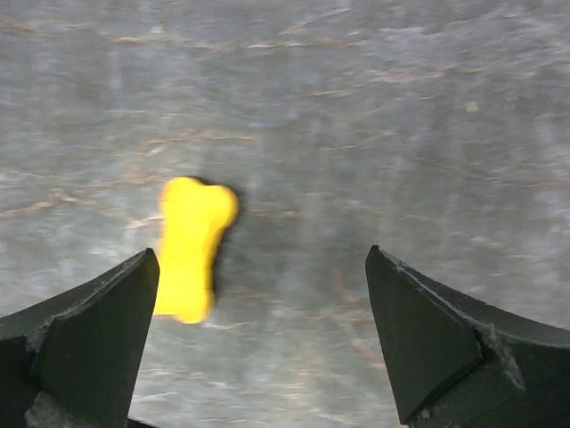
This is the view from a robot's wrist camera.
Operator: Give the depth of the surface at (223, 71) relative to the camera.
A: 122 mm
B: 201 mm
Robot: B
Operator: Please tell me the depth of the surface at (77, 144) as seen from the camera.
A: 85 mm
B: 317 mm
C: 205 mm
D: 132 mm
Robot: C
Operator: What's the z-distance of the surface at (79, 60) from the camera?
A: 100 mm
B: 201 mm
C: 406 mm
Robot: B
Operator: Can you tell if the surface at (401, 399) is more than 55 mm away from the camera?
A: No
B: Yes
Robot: B
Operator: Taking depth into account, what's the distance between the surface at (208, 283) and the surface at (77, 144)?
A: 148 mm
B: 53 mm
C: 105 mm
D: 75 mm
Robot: C
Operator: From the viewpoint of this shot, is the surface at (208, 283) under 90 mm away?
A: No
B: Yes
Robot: A
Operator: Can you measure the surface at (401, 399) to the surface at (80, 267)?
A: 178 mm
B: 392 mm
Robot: A
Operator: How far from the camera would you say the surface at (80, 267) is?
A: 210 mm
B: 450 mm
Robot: A
